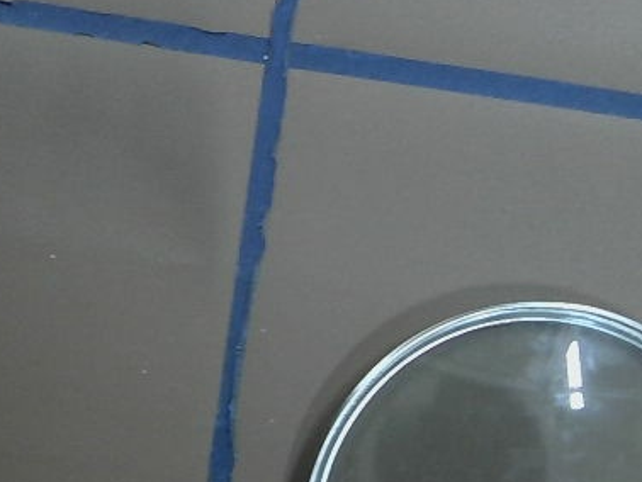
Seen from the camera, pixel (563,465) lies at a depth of 30 centimetres.
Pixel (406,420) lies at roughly 29 centimetres from the camera.
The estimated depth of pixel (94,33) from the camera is 29 centimetres.
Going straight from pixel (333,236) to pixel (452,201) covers 5 centimetres.
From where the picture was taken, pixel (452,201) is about 30 centimetres away.
